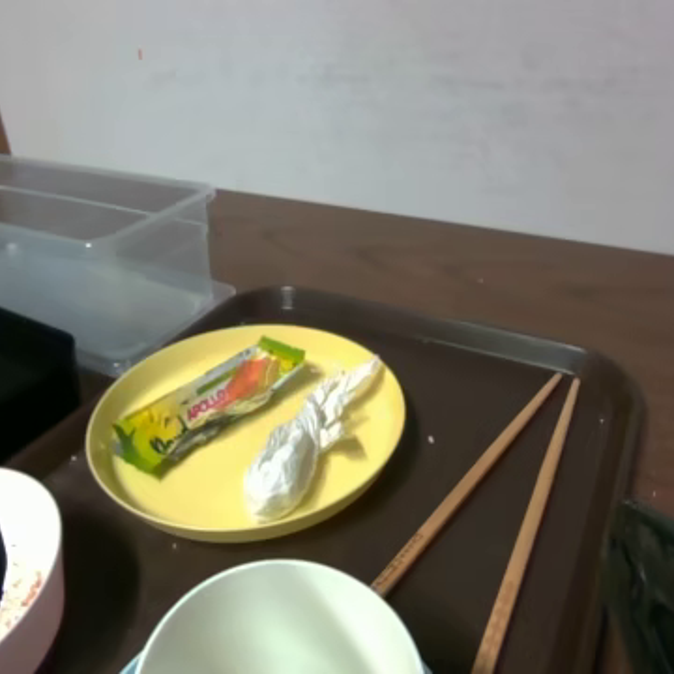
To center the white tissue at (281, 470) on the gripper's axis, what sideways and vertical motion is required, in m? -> Move 0.005 meters left and 0.115 meters down.
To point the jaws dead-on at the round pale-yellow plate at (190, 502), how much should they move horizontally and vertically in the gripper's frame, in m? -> It's 0.054 meters left and 0.144 meters down.
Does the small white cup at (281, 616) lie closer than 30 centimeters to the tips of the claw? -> Yes.
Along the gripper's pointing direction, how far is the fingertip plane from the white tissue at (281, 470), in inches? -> That'd be 6.8 inches.
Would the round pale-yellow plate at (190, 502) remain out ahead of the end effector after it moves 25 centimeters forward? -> No.
